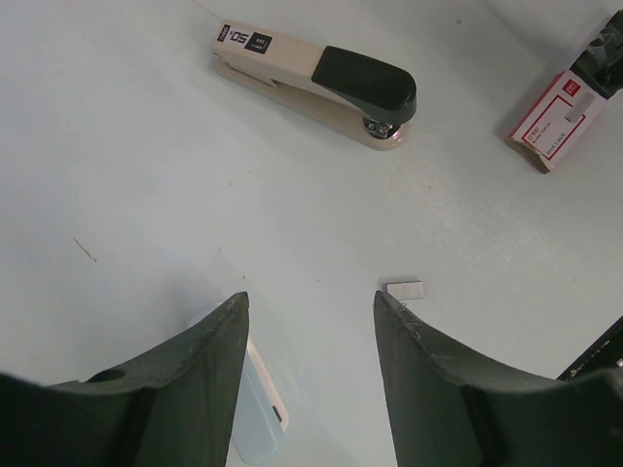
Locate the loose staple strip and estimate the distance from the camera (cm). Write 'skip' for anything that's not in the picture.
(406, 288), 28 centimetres

